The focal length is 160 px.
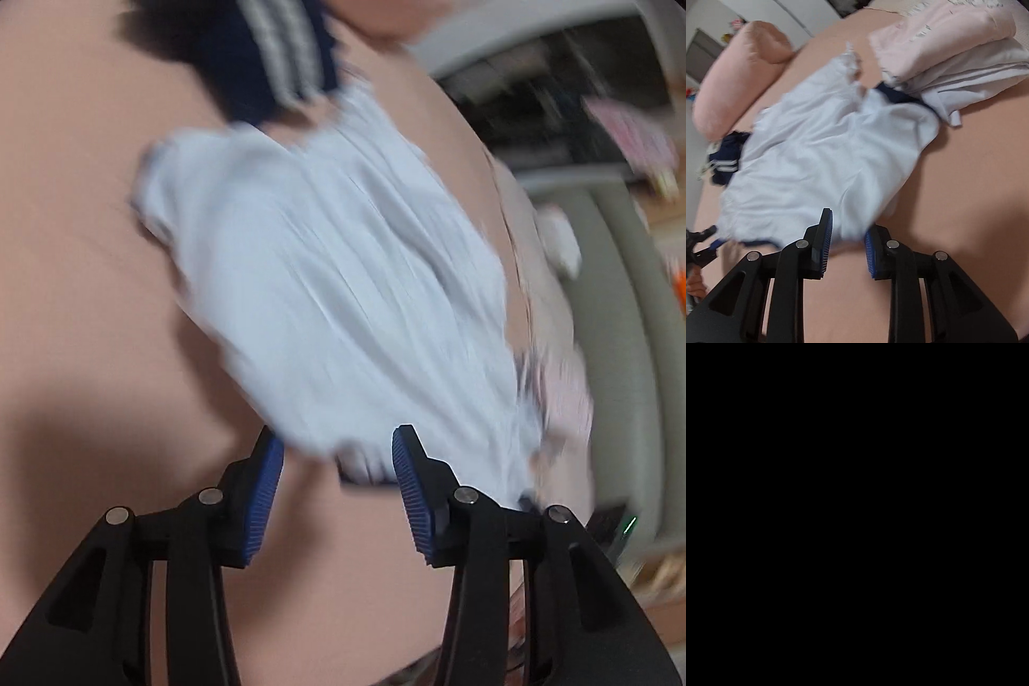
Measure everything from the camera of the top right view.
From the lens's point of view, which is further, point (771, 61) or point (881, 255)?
point (771, 61)

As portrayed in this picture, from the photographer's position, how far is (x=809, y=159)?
19.1 centimetres

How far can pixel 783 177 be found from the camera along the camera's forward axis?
0.666 feet

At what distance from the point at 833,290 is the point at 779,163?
0.186 metres

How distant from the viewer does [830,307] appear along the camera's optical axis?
0.106 meters

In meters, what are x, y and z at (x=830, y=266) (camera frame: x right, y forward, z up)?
(-0.023, 0.126, -0.084)

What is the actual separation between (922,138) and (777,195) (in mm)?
184

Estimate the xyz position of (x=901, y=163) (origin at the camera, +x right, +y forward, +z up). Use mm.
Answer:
(34, 124, 6)

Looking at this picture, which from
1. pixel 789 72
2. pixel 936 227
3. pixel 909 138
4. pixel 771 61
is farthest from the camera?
pixel 771 61

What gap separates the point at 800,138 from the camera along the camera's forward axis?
22.5 cm

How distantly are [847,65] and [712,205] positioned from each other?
23.41 inches

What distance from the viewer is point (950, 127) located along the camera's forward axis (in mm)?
129

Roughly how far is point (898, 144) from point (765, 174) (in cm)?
20.5

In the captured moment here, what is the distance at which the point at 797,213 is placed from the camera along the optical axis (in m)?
0.167

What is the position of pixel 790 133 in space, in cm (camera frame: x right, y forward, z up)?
(-11.1, 25.4, 6.6)

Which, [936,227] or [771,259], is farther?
[936,227]

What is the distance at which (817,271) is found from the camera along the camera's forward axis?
0.063 m

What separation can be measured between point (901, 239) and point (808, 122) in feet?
0.669

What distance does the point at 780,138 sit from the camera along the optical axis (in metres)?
0.263

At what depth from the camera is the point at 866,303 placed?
3.79 inches

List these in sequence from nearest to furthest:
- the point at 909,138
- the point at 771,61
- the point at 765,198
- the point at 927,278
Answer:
the point at 927,278, the point at 909,138, the point at 765,198, the point at 771,61

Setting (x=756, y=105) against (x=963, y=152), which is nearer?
(x=963, y=152)

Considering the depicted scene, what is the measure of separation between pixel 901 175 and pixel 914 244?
2.07 inches
